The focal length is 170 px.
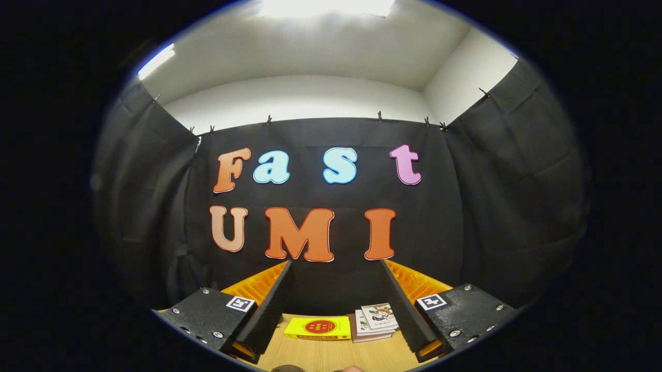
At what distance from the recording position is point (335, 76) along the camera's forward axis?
214.6 cm

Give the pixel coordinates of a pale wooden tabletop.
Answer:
[320, 354]

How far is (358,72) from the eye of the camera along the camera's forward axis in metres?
2.051

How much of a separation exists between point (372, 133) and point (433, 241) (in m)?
0.835

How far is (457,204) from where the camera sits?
33.56 inches

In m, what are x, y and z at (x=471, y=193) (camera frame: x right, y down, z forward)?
(0.859, 0.005, 0.825)

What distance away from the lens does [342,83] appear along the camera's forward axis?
2.089 meters

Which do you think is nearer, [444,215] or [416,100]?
[444,215]

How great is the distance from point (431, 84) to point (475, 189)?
249.6 cm

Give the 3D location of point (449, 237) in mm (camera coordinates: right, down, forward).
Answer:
(649, 297, 784)

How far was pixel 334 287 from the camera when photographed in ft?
2.309

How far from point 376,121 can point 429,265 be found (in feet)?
3.591

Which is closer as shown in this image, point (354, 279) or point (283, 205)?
point (354, 279)

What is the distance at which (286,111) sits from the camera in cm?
180.7

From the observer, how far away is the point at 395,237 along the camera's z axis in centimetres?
79.0

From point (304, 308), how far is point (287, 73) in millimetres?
3271

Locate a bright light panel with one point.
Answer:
[326,6]

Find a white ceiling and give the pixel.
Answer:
[310,46]

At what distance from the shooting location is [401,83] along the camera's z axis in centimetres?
219.3

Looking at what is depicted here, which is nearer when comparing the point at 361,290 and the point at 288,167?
the point at 361,290
